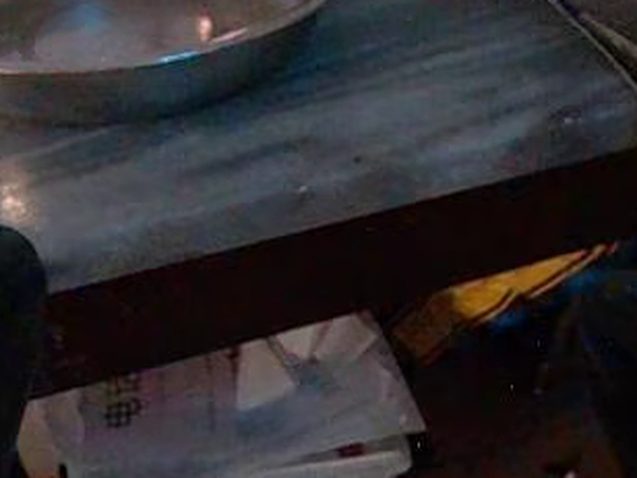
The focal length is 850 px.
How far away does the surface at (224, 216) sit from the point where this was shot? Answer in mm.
216 mm
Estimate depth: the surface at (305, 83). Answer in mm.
258 mm
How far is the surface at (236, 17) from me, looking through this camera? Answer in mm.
288 mm
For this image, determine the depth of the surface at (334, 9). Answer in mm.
295 mm
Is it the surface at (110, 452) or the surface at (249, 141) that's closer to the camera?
the surface at (249, 141)
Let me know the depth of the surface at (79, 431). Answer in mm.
691 mm
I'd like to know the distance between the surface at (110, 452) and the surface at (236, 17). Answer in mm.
483 mm
